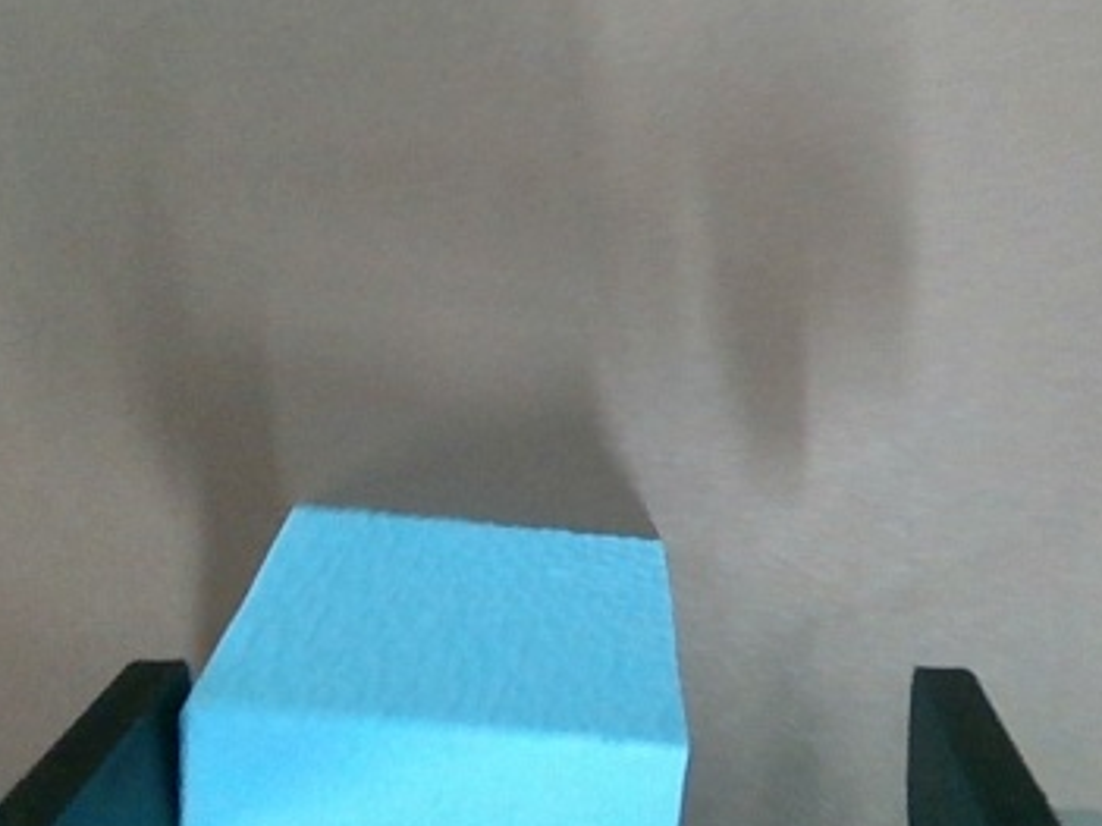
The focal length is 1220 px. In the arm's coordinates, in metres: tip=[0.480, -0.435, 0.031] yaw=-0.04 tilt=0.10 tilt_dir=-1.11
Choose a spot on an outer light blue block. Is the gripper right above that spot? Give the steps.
Outer light blue block: at (437, 771)
Where the gripper would land: (552, 737)
Gap right in the picture ≈ -0.012 m
Gap up in the picture ≈ 0.011 m (measured parallel to the ground, though from here the point appears below the landing spot)
Picture right, in the arm's axes = (cos(yaw), sin(yaw)) = (cos(-0.04), sin(-0.04)) = (0.999, -0.040)
Picture up, in the arm's axes = (-sin(yaw), cos(yaw)) = (0.040, 0.999)
Move = gap right × picture right + gap up × picture up = -0.012 × (0.999, -0.040) + 0.011 × (0.040, 0.999) = (-0.012, 0.011) m
Goal = tip + move = (0.480, -0.435) + (-0.012, 0.011) = (0.468, -0.424) m
Length of the move = √((-0.012)² + 0.011²) = 0.016 m
Lined up (within 0.02 m)? 0.016 < 0.02, so yes
